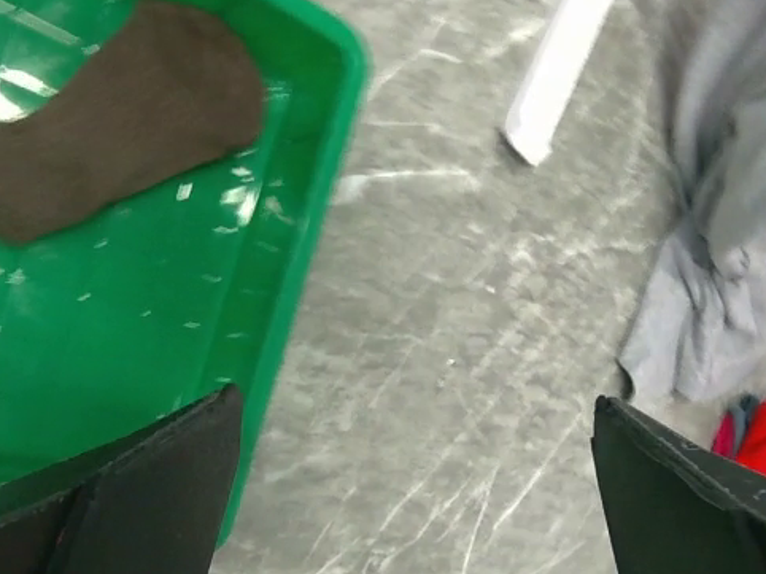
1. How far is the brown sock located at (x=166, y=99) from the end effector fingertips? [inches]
about 8.2 in
